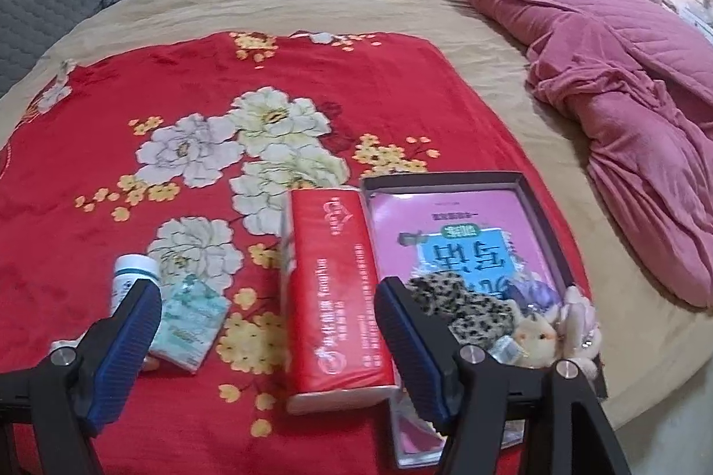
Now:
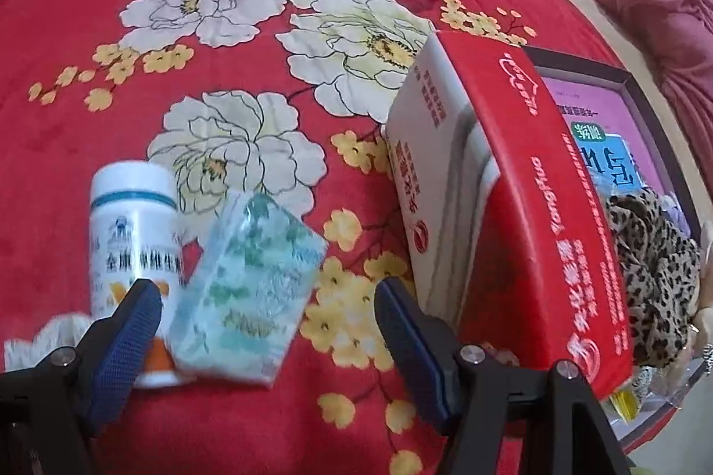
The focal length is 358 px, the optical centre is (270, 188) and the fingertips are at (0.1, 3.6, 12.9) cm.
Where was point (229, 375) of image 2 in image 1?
[169, 357]
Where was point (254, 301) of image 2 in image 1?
[185, 323]
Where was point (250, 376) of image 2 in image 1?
[181, 362]
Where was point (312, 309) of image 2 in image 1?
[223, 338]
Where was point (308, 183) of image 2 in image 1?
[230, 273]
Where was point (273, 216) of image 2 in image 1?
[197, 285]
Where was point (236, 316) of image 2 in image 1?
[174, 328]
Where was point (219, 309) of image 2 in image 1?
[167, 322]
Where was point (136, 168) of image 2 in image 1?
[140, 258]
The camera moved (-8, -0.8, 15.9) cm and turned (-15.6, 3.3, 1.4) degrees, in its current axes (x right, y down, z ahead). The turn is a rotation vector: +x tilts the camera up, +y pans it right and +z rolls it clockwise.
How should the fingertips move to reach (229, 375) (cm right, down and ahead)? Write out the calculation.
In image 1: (169, 357)
Lens distortion: too large to triangulate
Depth ~ 13.0 cm
Right of the camera ~ -1.7 cm
Down from the camera ~ 7.6 cm
From the fingertips = (right, down, depth) - fingertips = (-1.7, 7.6, 13.0) - (0.1, 3.6, 12.9) = (-1.8, 4.0, 0.1) cm
Is that point where the fingertips would close? no
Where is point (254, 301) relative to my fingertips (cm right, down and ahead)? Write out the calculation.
In image 1: (185, 323)
Lens distortion: too large to triangulate
Depth ~ 13.7 cm
Right of the camera ~ -0.6 cm
Down from the camera ~ 4.5 cm
From the fingertips = (right, down, depth) - fingertips = (-0.6, 4.5, 13.7) - (0.1, 3.6, 12.9) = (-0.7, 0.9, 0.8) cm
Is that point where the fingertips would close? maybe
